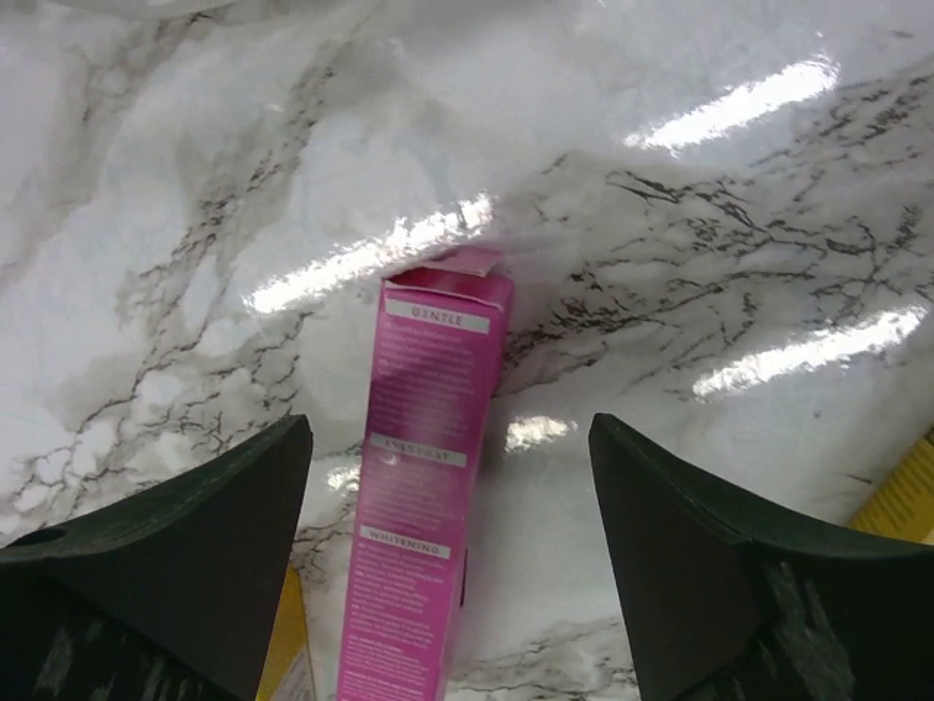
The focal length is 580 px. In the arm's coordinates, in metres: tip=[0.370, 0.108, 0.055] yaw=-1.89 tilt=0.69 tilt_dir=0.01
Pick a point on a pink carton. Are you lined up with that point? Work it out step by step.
Pink carton: pixel (442, 322)
Going straight down, the gripper lands at: (449, 427)
Error right in the picture ≈ -0.001 m
Error up in the picture ≈ 0.028 m
Picture right, in the arm's axes = (cos(yaw), sin(yaw)) = (cos(-1.89), sin(-1.89)) = (-0.314, -0.949)
Picture up, in the arm's axes = (-sin(yaw), cos(yaw)) = (0.949, -0.314)
Move = error right × picture right + error up × picture up = -0.001 × (-0.314, -0.949) + 0.028 × (0.949, -0.314) = (0.027, -0.008) m
New position = tip + move = (0.370, 0.108) + (0.027, -0.008) = (0.397, 0.100) m
Distance to move = √(0.027² + (-0.008)²) = 0.028 m
Lined up (within 0.02 m)? 0.028 ≥ 0.02, so no
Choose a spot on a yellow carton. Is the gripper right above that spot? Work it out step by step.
Yellow carton: pixel (286, 671)
Going straight down, the gripper lands at: (449, 427)
Error right in the picture ≈ -0.073 m
Error up in the picture ≈ -0.111 m
Picture right, in the arm's axes = (cos(yaw), sin(yaw)) = (cos(-1.89), sin(-1.89)) = (-0.314, -0.949)
Picture up, in the arm's axes = (-sin(yaw), cos(yaw)) = (0.949, -0.314)
Move = error right × picture right + error up × picture up = -0.073 × (-0.314, -0.949) + (-0.111) × (0.949, -0.314) = (-0.082, 0.104) m
New position = tip + move = (0.370, 0.108) + (-0.082, 0.104) = (0.288, 0.212) m
Distance to move = √((-0.082)² + 0.104²) = 0.132 m
Lined up (within 0.02 m)? 0.132 ≥ 0.02, so no
